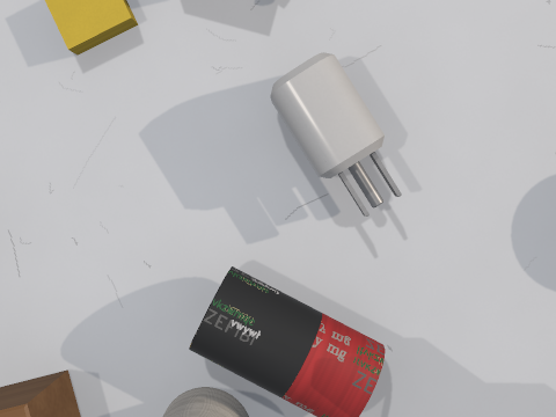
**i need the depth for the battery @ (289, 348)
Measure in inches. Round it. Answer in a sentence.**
The depth at the battery @ (289, 348) is 8 in.

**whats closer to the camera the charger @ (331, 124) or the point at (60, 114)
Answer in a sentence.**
Between the charger @ (331, 124) and the point at (60, 114), the lens is nearest to the charger @ (331, 124).

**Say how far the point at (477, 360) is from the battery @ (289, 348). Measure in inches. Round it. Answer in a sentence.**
The real-world distance between the point at (477, 360) and the battery @ (289, 348) is approximately 3 in.

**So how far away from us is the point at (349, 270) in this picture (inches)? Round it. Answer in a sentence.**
The camera sees the point at (349, 270) at a depth of 10 in.

